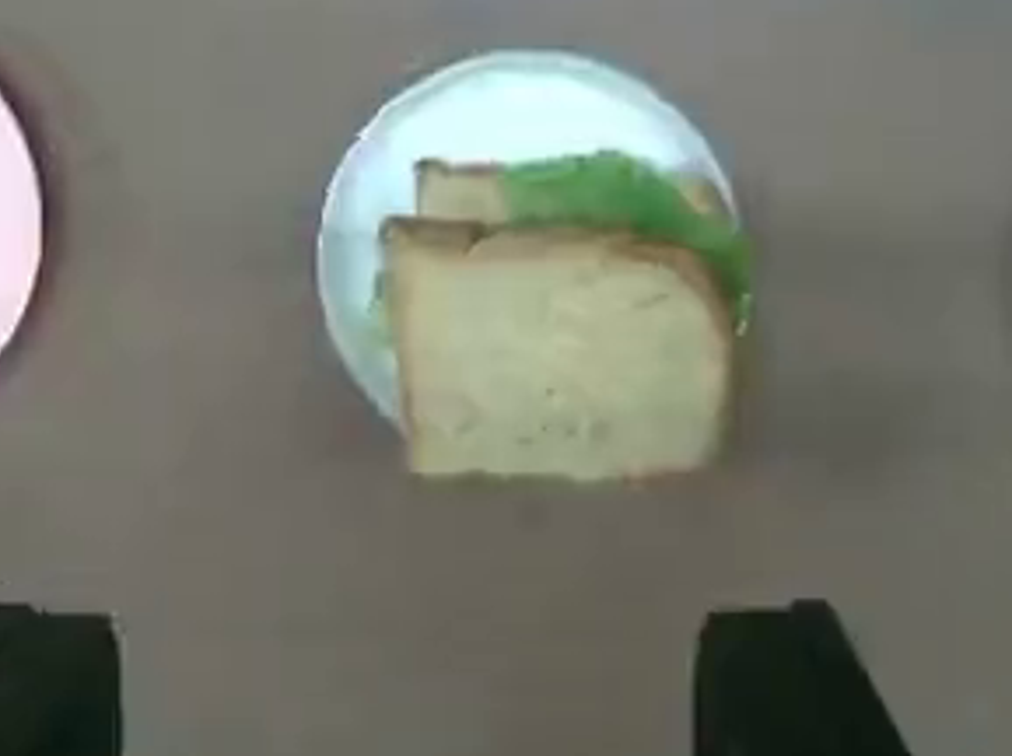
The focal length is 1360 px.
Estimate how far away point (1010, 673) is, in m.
0.625
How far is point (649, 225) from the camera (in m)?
0.564
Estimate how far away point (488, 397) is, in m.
0.555
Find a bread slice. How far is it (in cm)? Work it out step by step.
Pixel: (565, 351)
Endpoints: (395, 345), (735, 360)
Apparent size = √((735 − 395)² + (360 − 345)²) = 340 px
Physical size ≈ 13.8 cm
Distance = focal length × physical size / apparent size = 1360 × 13.8 / 340 = 55.2 cm
